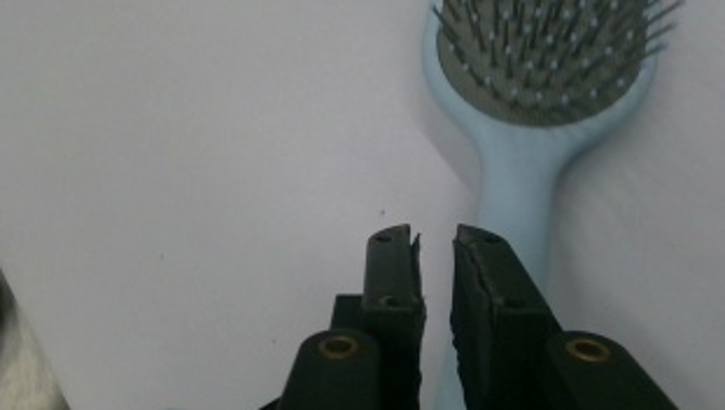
I'm trying to figure out if pixel 630,103 or pixel 287,234 is closer to the camera. Which?
pixel 630,103
Where along the depth axis is pixel 10,369, counting from the camera?
~0.241 metres
How far from the camera would you say pixel 241,92 is?
~0.189 metres
Which one is deeper in the image, pixel 448,324 or pixel 374,147?
pixel 374,147
Let me know the depth of pixel 695,264.
~0.145 metres
